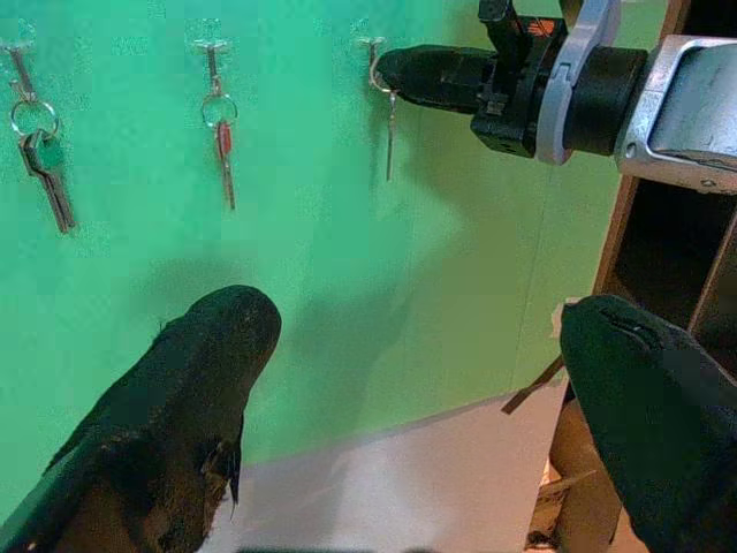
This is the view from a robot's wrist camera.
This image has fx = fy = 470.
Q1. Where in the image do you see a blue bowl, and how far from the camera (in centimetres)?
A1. Not in frame

Q2. Which of these is closer to the viewer: the spot at pixel (70, 51) or the spot at pixel (90, 298)?
A2. The spot at pixel (70, 51)

Q3. How much distance separates the camera from the key at (392, 133), in centimetres? No need to be exact.
A3. 30 cm

Q4. Can you tell if the spot at pixel (403, 57) is more than 10 cm away from the camera?
A4. Yes

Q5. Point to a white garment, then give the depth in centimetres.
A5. Can't see any white garment

